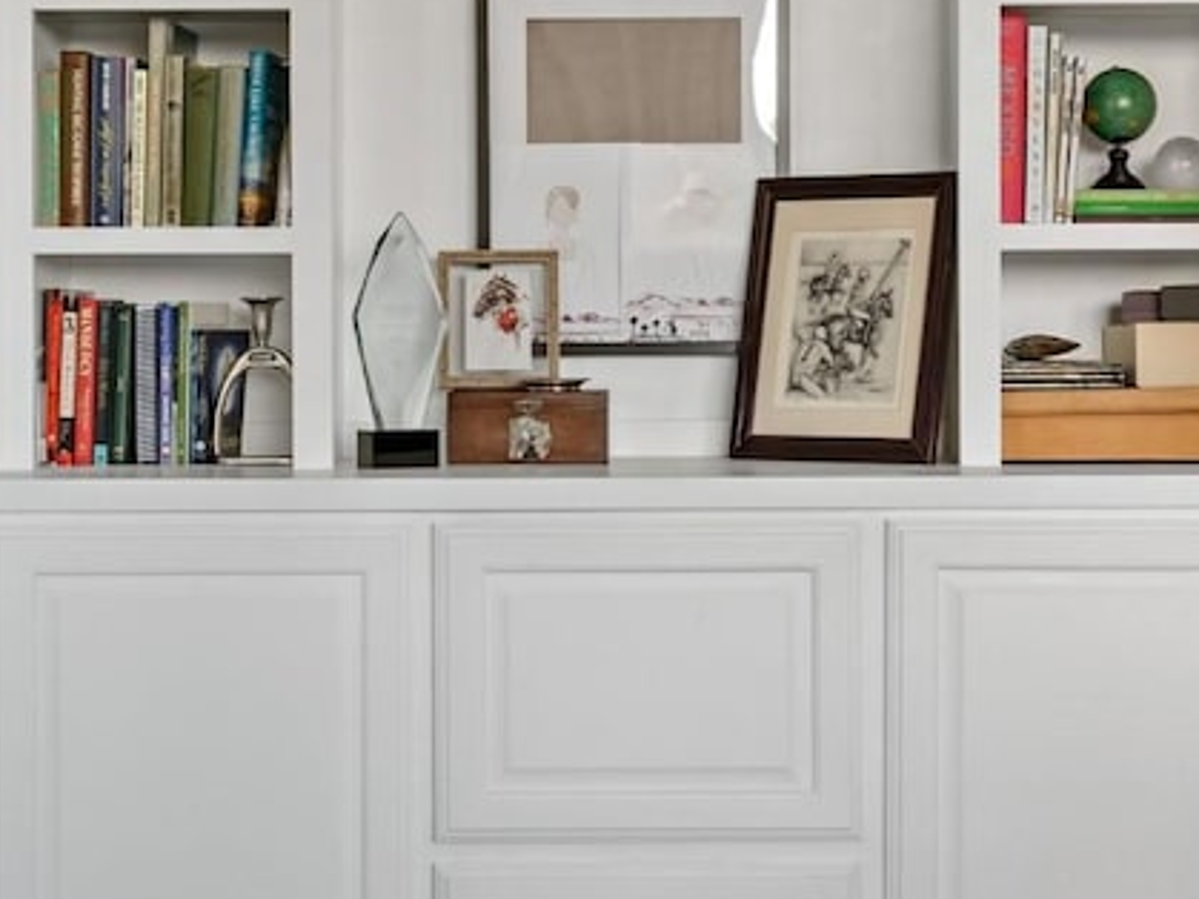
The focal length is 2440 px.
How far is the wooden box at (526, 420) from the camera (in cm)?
320.9
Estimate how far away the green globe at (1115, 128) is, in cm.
335.2
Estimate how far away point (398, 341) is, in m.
3.322
